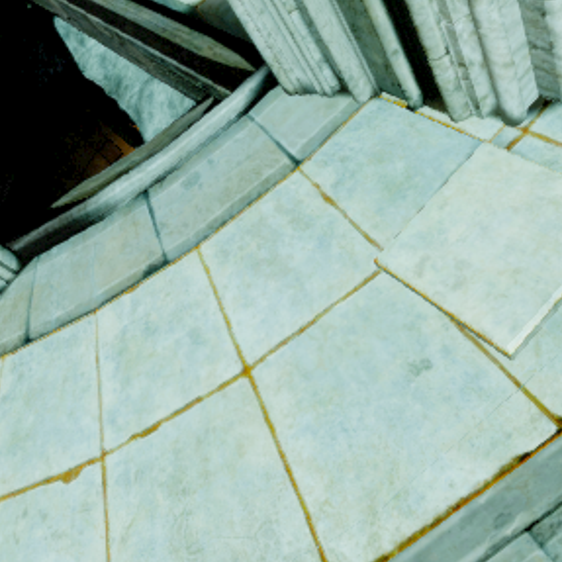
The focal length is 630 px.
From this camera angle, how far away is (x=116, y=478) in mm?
3058

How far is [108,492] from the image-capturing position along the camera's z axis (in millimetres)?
3041

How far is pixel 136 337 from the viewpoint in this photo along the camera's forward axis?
3.48 meters

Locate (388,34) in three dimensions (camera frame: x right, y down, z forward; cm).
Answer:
(52, -118, 294)

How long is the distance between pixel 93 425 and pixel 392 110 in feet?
7.62

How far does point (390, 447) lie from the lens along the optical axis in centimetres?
248

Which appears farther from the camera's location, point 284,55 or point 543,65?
point 284,55

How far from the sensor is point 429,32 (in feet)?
8.88

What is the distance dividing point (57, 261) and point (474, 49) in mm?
2892

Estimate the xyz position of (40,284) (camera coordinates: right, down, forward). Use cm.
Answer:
(-156, 2, 416)

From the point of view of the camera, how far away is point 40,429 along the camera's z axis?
3478 millimetres

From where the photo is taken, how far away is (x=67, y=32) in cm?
1053

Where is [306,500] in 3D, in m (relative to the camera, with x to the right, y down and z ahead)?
(0.11, 0.88, 2.54)

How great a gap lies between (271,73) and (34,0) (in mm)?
6778

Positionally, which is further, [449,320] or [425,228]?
[425,228]

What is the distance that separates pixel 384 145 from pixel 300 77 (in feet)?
2.52

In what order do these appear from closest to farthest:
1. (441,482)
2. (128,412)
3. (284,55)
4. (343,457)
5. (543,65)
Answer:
(441,482) → (343,457) → (543,65) → (128,412) → (284,55)

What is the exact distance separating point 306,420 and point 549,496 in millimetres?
1014

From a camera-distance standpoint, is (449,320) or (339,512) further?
(449,320)

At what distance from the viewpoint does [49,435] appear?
11.2 ft

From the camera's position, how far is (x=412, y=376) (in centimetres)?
258

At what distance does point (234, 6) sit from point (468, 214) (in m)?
1.75

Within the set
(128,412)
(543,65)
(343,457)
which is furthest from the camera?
(128,412)
